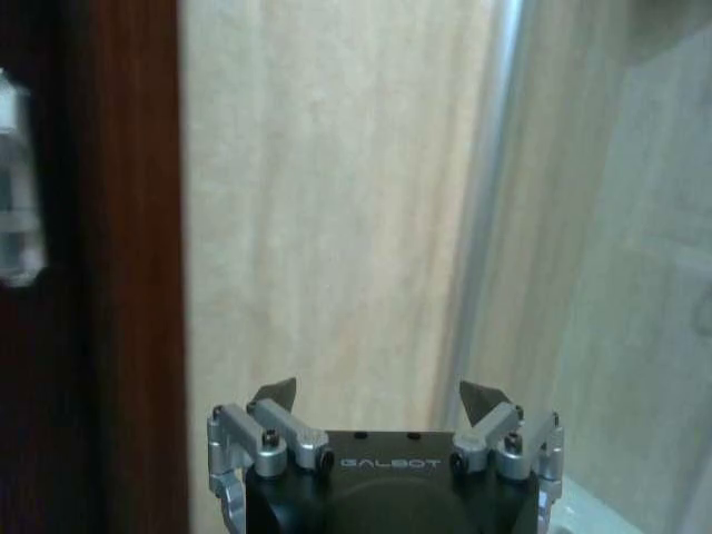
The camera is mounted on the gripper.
Depth check: which is nearer the camera, pixel (149, 60) or pixel (444, 144)?
Pixel (149, 60) is nearer.
depth from camera for pixel (164, 493)
(in m) Roughly is fine.
I'd say 0.44 m.
Could you check if pixel (184, 444) is closer to the camera than 0.2 m? Write 1 for yes and 0 for no.
0
For pixel (478, 53) and pixel (217, 378), which is farther from the camera?
Pixel (478, 53).
Estimate how far pixel (251, 338) lies from pixel (164, 493) in the physical scene. (in m) Roughly is fine.
Just about 0.17 m.
